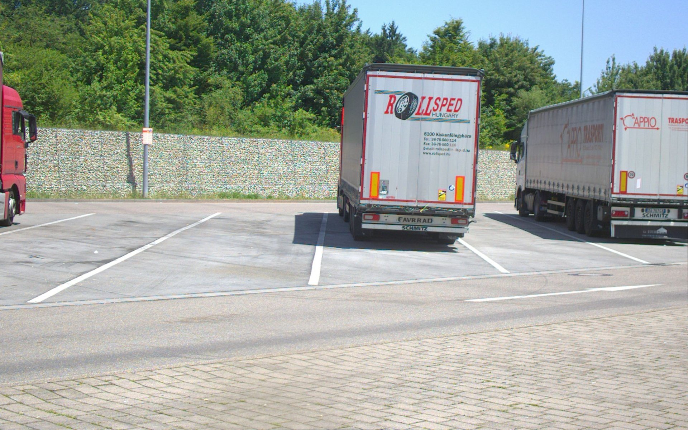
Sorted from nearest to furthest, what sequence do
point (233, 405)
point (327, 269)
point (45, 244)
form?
point (233, 405) < point (327, 269) < point (45, 244)

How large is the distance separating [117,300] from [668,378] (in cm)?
887

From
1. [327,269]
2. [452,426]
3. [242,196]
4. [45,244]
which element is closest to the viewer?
[452,426]

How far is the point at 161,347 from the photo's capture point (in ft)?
37.0

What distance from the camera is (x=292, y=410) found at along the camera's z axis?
25.0ft

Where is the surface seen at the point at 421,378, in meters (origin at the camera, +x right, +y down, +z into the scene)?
(0.59, 1.22, 8.97)

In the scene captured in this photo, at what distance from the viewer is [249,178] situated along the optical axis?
52.3 m

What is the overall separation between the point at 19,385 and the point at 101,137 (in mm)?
39175

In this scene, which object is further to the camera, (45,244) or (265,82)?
(265,82)

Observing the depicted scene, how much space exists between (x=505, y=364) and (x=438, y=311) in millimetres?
5142

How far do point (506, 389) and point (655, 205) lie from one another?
79.8 ft

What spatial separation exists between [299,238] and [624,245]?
8535 millimetres

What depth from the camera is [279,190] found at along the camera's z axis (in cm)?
5327

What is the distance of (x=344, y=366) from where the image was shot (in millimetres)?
9496

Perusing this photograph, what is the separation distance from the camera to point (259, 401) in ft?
26.1

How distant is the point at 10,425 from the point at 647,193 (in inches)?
1057

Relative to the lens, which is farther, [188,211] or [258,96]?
[258,96]

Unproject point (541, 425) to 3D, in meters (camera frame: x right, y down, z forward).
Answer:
(1.20, 1.28, 7.38)

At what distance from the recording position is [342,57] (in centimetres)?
5982

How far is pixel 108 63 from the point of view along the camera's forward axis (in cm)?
5162

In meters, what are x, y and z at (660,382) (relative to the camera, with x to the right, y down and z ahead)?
(2.36, 1.26, 9.08)

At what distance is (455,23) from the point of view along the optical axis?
69.6 m

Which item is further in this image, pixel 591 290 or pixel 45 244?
pixel 45 244
